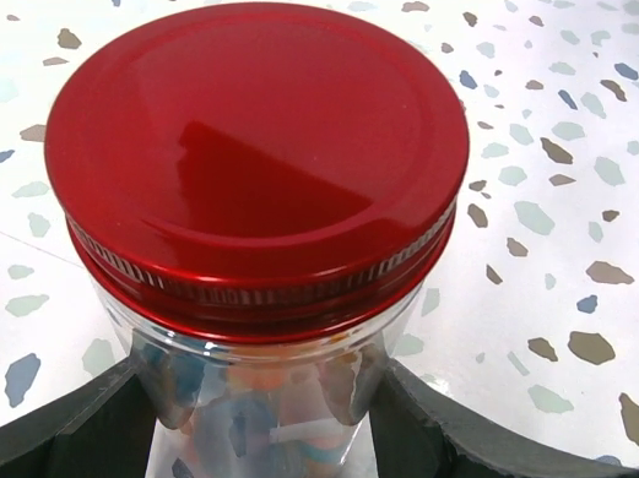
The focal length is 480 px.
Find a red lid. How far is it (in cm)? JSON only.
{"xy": [255, 161], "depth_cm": 6.6}
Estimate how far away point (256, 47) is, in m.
0.080
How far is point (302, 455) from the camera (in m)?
0.110
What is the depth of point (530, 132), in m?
0.255
